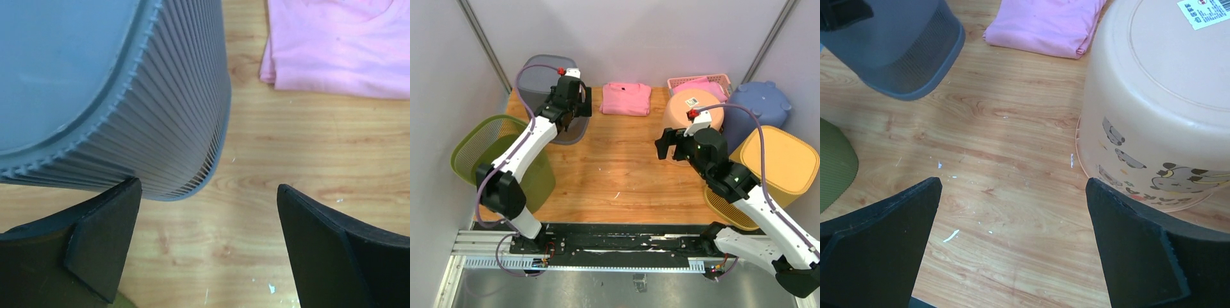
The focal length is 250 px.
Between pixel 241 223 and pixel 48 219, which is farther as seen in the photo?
pixel 241 223

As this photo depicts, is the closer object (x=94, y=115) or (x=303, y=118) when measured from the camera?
(x=94, y=115)

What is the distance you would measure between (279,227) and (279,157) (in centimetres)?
10.1

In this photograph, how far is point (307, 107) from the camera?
1.249 feet

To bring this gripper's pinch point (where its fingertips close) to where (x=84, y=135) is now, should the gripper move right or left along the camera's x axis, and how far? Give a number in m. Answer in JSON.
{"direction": "left", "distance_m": 0.045}

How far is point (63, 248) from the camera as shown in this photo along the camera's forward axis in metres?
0.07

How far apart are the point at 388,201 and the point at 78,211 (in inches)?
16.15

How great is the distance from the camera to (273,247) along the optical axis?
14.12 inches

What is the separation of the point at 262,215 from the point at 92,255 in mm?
304

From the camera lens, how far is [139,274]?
0.36 m

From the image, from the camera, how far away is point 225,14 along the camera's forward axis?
0.40 metres

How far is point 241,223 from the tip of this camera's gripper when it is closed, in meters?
0.23

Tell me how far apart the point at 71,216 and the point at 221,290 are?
12.76 inches

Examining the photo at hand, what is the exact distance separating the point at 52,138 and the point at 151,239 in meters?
0.31

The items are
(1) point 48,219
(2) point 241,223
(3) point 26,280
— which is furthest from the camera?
(2) point 241,223

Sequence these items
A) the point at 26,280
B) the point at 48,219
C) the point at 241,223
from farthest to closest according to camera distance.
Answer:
the point at 241,223 > the point at 48,219 > the point at 26,280

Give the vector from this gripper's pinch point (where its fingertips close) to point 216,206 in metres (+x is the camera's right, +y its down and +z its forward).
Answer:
(0.012, 0.055, 0.221)

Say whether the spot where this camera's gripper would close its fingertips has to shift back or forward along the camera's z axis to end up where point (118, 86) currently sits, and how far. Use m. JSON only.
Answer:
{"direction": "back", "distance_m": 0.057}

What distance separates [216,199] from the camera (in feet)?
1.22

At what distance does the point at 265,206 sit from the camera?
1.202 ft

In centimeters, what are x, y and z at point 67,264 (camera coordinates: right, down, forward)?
(-4.3, 3.2, 7.5)

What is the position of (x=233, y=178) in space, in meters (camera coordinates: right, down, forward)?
(0.037, 0.033, 0.374)

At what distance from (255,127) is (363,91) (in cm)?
16.5

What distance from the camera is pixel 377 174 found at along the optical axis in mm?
364

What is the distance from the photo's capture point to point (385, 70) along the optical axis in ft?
1.16

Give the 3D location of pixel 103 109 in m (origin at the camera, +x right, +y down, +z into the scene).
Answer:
(-0.039, -0.017, 0.092)

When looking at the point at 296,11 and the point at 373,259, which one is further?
the point at 296,11
